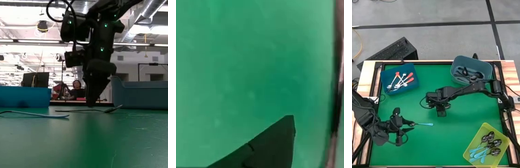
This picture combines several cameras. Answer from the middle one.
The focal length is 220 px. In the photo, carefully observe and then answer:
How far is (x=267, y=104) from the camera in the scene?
129 mm

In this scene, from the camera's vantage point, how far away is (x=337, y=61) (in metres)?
0.118

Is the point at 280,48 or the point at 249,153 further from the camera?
the point at 280,48

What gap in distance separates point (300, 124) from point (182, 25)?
83mm

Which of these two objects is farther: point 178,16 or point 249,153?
point 178,16

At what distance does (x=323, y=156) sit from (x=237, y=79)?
0.067 m

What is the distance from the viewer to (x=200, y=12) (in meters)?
0.128

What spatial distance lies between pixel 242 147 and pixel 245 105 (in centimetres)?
5.7

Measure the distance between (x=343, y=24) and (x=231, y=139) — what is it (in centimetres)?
9.1

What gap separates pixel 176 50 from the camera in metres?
0.133

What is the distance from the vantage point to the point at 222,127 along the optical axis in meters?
0.135

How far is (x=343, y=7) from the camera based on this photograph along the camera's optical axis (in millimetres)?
113

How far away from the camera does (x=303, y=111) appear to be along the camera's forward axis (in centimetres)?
12.6

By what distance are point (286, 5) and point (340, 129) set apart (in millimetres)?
76

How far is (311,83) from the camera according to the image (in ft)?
0.402

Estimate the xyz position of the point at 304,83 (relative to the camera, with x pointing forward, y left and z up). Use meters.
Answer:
(0.123, -0.025, 0.000)

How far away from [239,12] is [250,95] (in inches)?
1.76

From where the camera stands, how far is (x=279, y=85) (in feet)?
0.413

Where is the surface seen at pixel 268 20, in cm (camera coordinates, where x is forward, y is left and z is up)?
(12.2, -0.5, 3.4)

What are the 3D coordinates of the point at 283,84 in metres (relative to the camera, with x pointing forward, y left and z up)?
(0.125, -0.013, -0.001)

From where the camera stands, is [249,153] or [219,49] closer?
[249,153]
